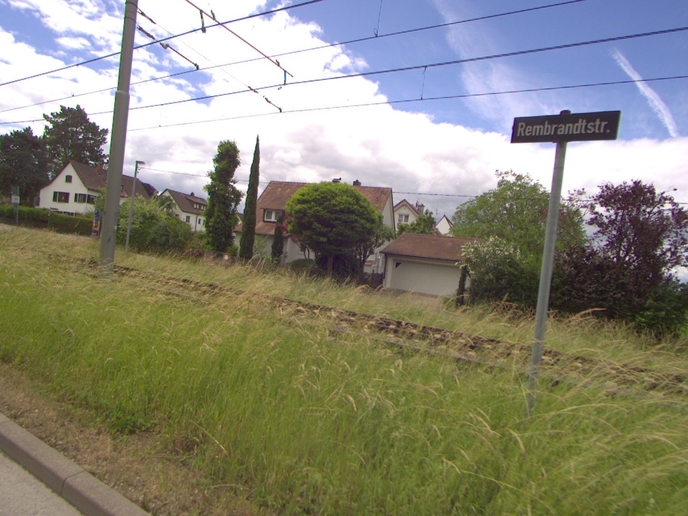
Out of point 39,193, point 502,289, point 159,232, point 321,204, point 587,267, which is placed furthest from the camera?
point 39,193

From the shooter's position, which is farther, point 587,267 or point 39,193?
point 39,193

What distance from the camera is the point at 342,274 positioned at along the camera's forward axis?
2631cm

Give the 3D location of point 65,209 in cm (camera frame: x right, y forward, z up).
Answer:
(-4095, 6270, 681)

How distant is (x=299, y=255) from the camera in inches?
1480

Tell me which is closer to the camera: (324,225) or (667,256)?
(667,256)

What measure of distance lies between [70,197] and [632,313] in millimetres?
69523

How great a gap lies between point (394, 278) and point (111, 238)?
23645 mm

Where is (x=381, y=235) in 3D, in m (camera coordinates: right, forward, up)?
(2.39, 27.56, 1.40)

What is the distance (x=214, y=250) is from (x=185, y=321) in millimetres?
25923

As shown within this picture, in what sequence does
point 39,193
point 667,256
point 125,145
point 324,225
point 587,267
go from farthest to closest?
point 39,193, point 324,225, point 587,267, point 667,256, point 125,145

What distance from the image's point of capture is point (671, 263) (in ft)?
52.1

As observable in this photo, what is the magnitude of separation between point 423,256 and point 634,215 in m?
13.6

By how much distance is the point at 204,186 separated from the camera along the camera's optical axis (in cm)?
3116

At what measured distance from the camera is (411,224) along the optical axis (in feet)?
144

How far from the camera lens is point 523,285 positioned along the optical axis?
18.9 metres

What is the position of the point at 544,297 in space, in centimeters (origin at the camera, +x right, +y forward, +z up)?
(155, 327, -30)

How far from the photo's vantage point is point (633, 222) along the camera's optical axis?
16662 millimetres

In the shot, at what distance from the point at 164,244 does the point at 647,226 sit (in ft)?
98.8

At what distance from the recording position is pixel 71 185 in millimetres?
62391

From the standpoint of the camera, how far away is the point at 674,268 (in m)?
15.6

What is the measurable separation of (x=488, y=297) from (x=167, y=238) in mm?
24081

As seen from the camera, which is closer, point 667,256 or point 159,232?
point 667,256
